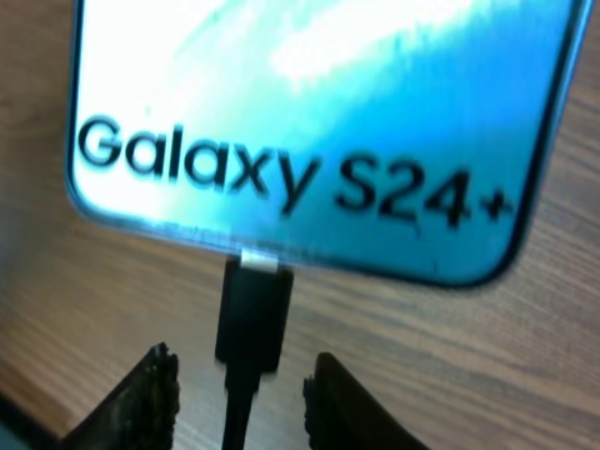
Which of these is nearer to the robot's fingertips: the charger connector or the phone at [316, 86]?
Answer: The charger connector.
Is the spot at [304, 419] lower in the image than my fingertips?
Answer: Yes.
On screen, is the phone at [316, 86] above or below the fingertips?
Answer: Above.
